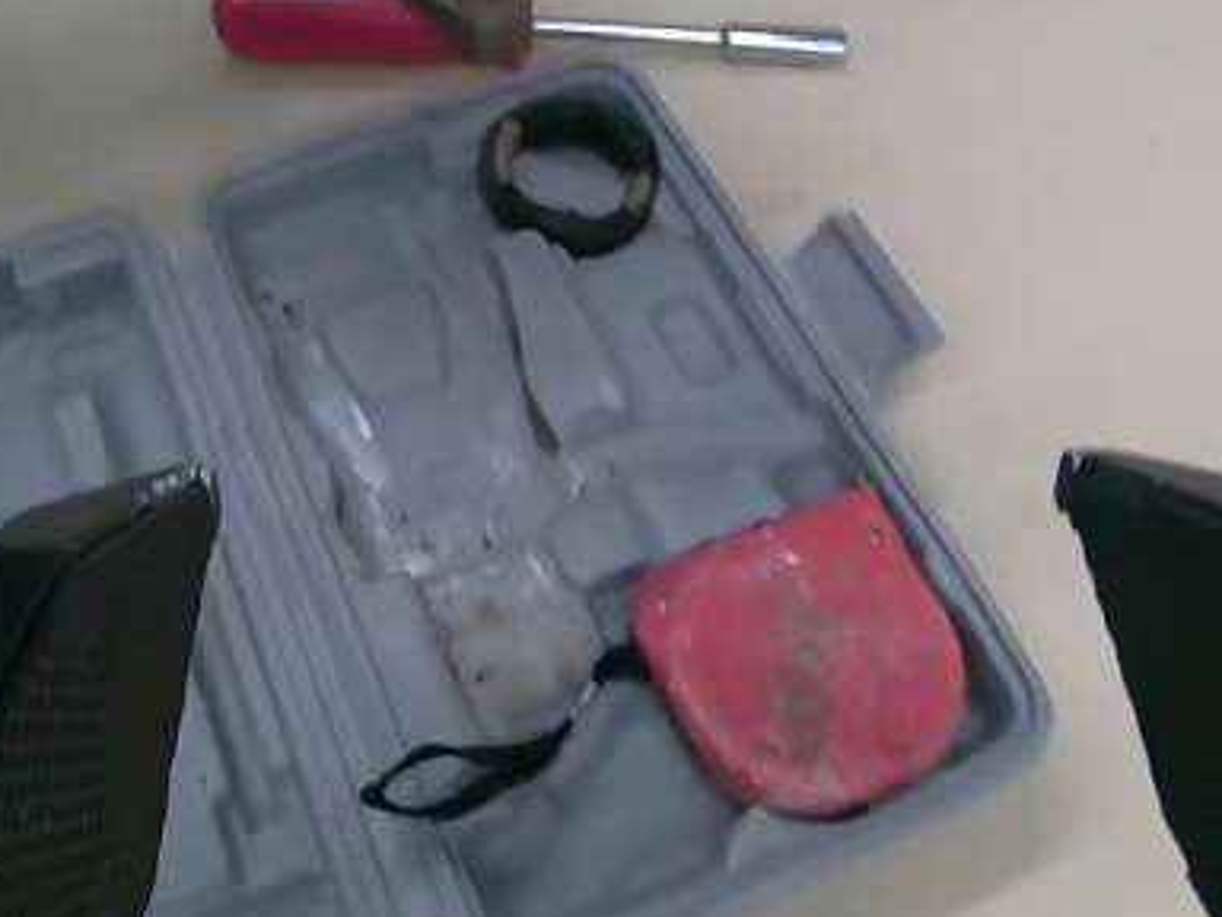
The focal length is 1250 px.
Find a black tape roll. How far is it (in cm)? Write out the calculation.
Pixel: (599, 128)
Edge pixels: (483, 142), (652, 199)
Span in pixels = sqrt((652 - 483)^2 + (199 - 142)^2) = 178 px
Real span: about 4.5 cm
Distance from the camera = focal length * real span / span in pixels = 1250 * 4.5 / 178 = 31.6 cm
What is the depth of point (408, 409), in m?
0.289
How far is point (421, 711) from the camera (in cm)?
24.4
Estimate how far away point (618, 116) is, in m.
0.322
